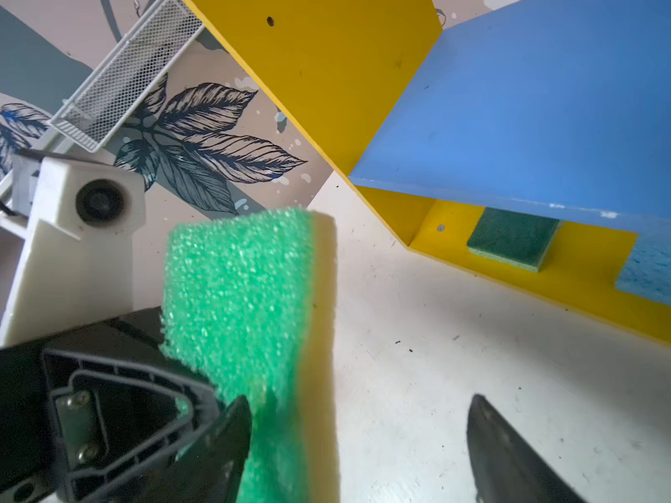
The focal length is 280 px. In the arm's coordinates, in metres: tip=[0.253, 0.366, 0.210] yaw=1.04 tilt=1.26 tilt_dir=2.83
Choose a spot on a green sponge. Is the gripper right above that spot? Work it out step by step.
Green sponge: at (511, 238)
Where the gripper would land: (501, 467)
Error right in the image ~ 0.071 m
Error up in the image ~ 0.161 m
Image right, in the arm's axes = (cos(yaw), sin(yaw)) = (cos(1.04), sin(1.04)) = (0.506, 0.862)
Image up, in the arm's axes = (-sin(yaw), cos(yaw)) = (-0.862, 0.506)
Move = error right * image right + error up * image up = 0.071 * (0.506, 0.862) + 0.161 * (-0.862, 0.506) = (-0.103, 0.143) m
Target = tip + move = (0.253, 0.366) + (-0.103, 0.143) = (0.150, 0.509) m
Distance to move = sqrt((-0.103)**2 + 0.143**2) = 0.176 m
Lined up (within 0.02 m)? 0.176 >= 0.02, so no
